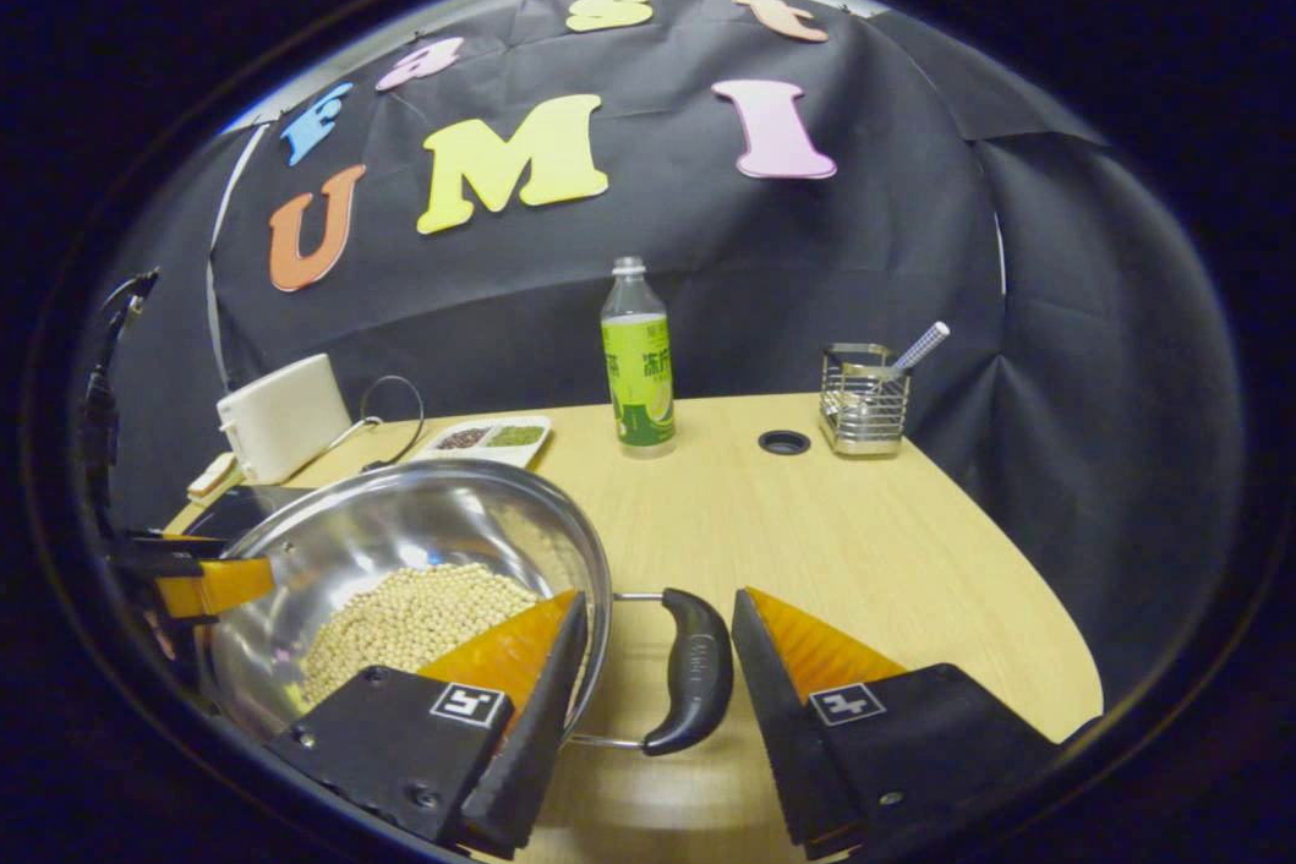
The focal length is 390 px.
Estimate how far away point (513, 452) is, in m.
0.40
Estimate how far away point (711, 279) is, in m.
0.57
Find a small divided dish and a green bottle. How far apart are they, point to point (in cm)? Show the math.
Small divided dish: pixel (481, 444), depth ≈ 42.4 cm
Green bottle: pixel (638, 361), depth ≈ 34.5 cm
Gap in the image plane ≈ 20.4 cm
Depth gap = 42.4 - 34.5 = 7.9 cm
Total distance = √(gap in the image plane² + depth gap²) = √(20.4² + 7.9²) = 21.9 cm
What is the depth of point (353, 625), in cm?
16.9
